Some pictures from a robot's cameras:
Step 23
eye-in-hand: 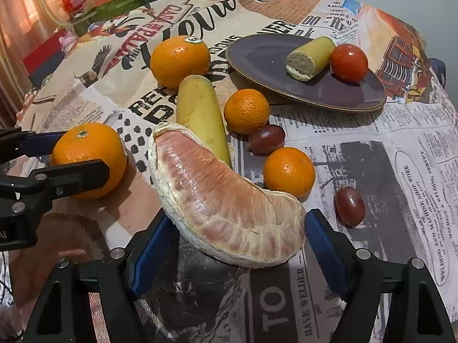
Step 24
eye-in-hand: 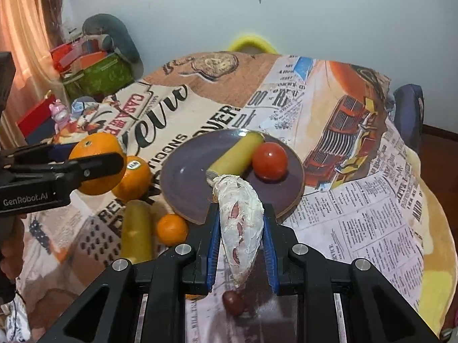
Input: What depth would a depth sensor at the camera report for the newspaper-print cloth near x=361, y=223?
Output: 0.209 meters
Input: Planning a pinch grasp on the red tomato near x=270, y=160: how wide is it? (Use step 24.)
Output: 0.048 meters
